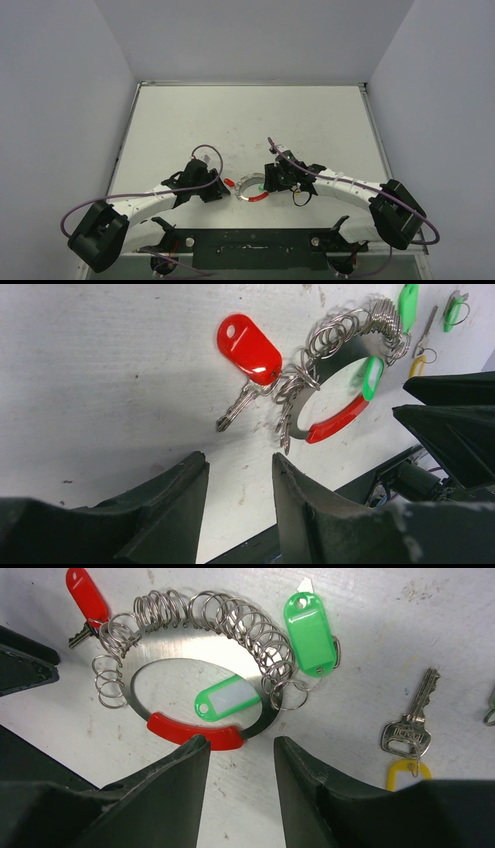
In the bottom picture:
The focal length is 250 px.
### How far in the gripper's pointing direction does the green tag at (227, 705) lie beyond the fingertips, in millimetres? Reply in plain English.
Moving straight along its axis, the tool tip reaches the level of the green tag at (227, 705) after 33 mm.

